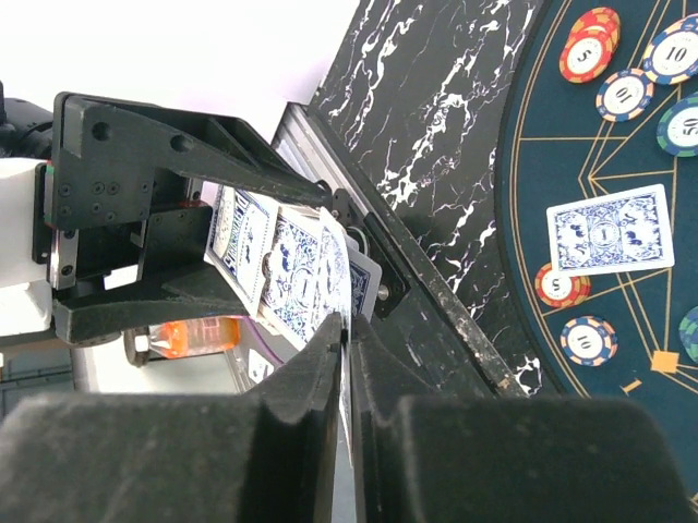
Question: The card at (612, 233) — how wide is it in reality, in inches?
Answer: Edge to edge, the card at (612, 233) spans 2.5 inches.

